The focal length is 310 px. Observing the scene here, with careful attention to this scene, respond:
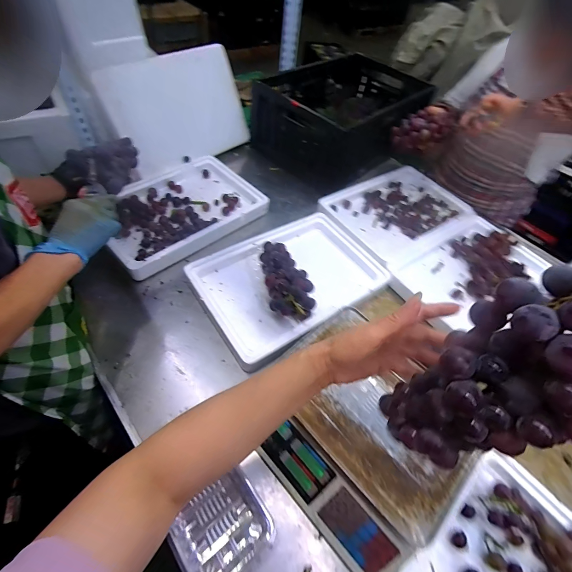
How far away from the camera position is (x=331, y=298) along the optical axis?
0.782 metres

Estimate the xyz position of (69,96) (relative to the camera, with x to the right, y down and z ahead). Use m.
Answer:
(-0.549, -0.480, 0.792)

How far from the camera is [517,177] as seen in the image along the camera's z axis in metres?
0.996

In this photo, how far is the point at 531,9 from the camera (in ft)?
2.591

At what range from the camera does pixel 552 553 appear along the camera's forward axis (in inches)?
19.29

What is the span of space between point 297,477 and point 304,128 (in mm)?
962

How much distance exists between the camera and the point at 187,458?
0.976ft

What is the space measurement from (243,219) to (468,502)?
32.54 inches

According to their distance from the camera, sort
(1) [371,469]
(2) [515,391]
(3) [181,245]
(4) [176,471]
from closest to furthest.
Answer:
(2) [515,391]
(4) [176,471]
(1) [371,469]
(3) [181,245]

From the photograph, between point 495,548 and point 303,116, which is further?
point 303,116

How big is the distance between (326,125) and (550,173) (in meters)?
0.737

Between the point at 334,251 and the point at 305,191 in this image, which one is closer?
the point at 334,251

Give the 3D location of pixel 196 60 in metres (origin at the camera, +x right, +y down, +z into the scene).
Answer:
(-0.293, -0.741, 1.024)

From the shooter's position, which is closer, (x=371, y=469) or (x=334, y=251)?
(x=371, y=469)

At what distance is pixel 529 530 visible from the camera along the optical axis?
53.5cm

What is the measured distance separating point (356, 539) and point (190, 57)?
51.83 inches

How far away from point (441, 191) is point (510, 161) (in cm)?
21.5

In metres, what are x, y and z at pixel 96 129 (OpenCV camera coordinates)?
(-0.594, -0.492, 0.981)

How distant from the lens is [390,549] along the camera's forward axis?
1.491 ft

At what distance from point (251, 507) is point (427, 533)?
24.8cm

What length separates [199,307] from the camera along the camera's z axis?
29.69 inches

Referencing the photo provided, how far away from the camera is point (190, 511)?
1.430 ft

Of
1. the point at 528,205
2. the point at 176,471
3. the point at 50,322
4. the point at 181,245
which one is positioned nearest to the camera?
the point at 176,471
